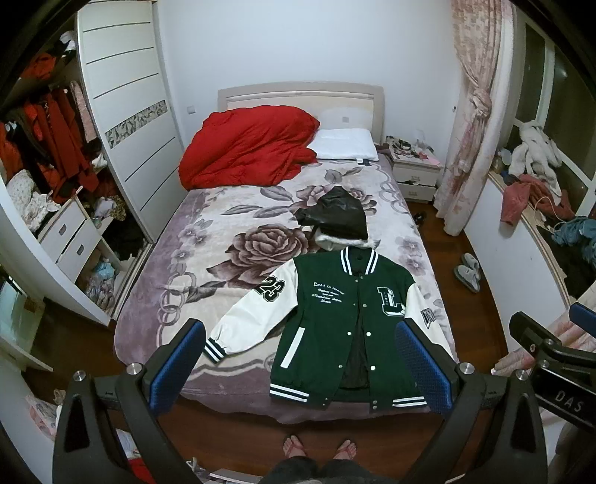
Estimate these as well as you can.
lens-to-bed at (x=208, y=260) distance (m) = 1.00
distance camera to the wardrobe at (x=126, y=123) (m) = 1.36
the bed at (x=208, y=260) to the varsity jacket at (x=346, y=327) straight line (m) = 0.67
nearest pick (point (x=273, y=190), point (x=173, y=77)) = point (x=273, y=190)
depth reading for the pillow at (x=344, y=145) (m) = 1.82
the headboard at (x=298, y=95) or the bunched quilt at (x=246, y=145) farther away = headboard
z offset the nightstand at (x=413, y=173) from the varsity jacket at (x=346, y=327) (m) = 1.28
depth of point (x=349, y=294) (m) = 0.86
